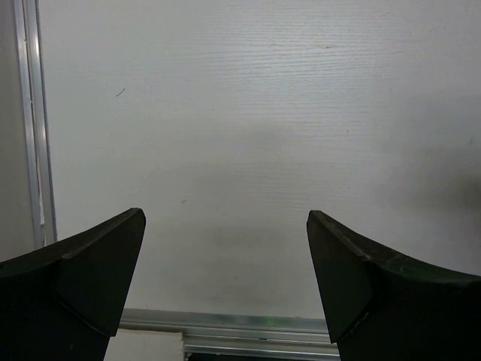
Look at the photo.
the aluminium rail at (248, 325) left-right offset:
2.1 cm to the right
tool tip to the aluminium rail at (248, 325) along axis:
0.7 cm
